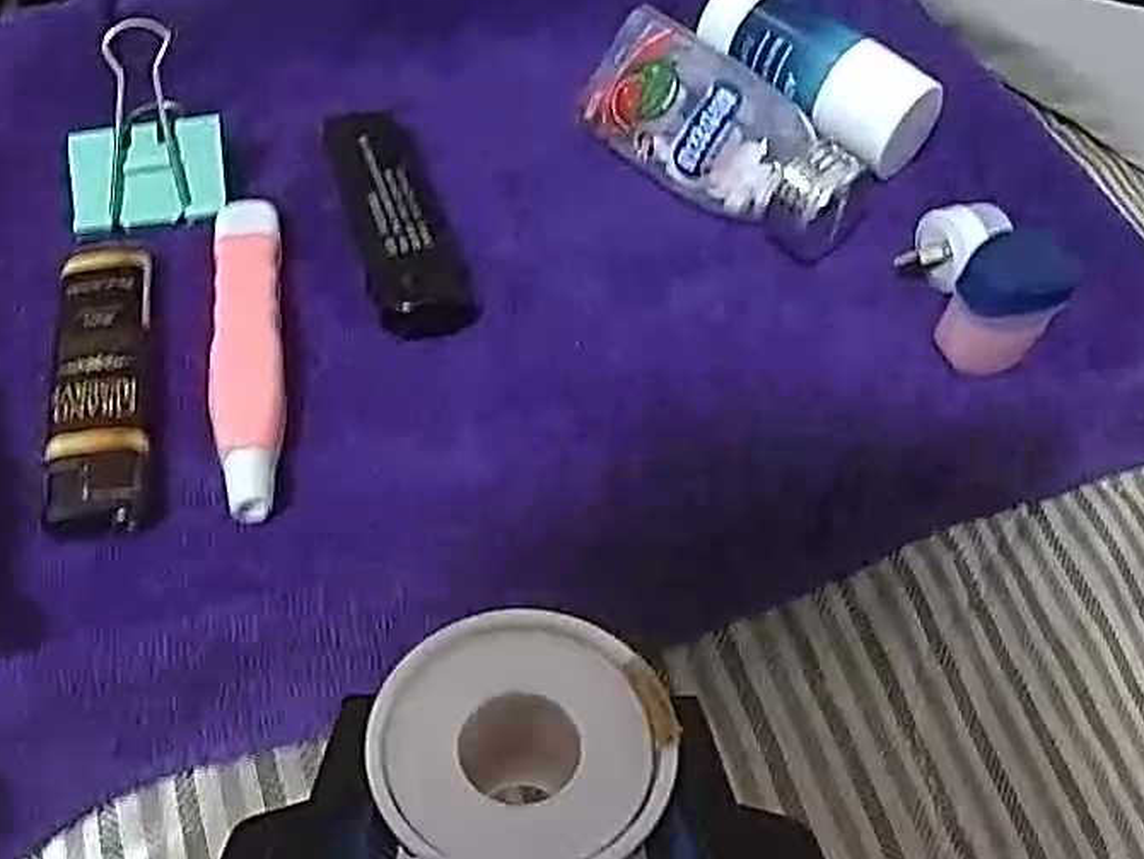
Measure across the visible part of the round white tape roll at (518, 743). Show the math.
True span ≈ 2.9 cm
Edges: (381, 691), (641, 845)
Span in the image = √((641 − 381)² + (845 − 691)²) = 302 px
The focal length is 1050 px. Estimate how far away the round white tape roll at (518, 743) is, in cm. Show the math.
Depth = focal length × true span ÷ span in the image = 1050 × 2.9 ÷ 302 = 10.1 cm
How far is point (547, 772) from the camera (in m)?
0.106
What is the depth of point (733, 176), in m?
0.266
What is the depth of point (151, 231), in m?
0.256
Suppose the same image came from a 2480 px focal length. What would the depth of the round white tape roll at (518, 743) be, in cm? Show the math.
Depth = focal length × true span ÷ span in the image = 2480 × 2.9 ÷ 302 = 23.8 cm
